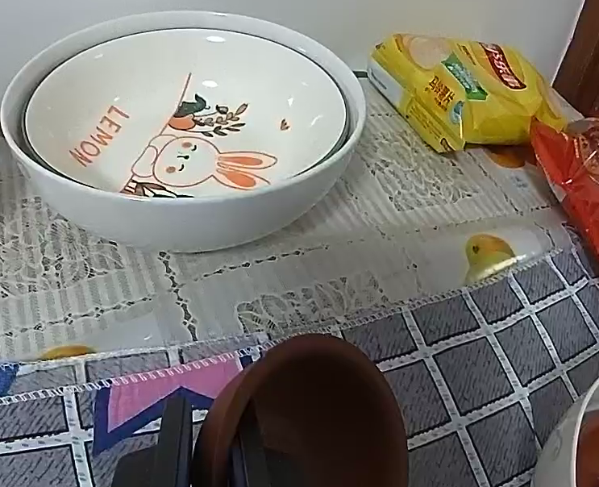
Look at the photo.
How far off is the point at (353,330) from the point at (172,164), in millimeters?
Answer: About 143 mm, straight-line.
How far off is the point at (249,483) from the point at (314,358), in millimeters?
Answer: About 48 mm, straight-line.
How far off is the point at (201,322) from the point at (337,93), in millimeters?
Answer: About 152 mm, straight-line.
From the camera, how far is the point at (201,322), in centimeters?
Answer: Roughly 22.4 cm from the viewpoint.
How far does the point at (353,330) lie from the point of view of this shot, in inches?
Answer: About 9.4 in.
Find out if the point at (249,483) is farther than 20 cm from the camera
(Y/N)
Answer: N
